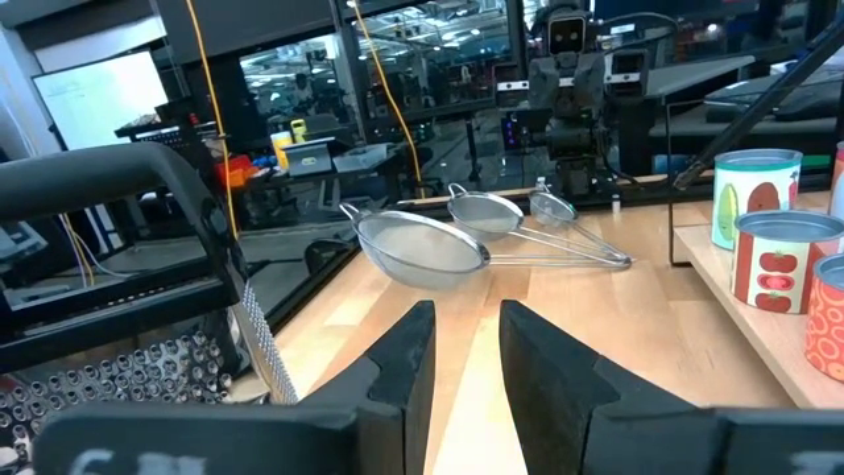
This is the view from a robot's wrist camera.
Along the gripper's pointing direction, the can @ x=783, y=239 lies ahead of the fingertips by 0.177 meters.
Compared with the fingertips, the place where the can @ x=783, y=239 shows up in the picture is higher.
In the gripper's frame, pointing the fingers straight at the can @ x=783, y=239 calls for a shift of 0.235 meters to the right and 0.042 meters down.
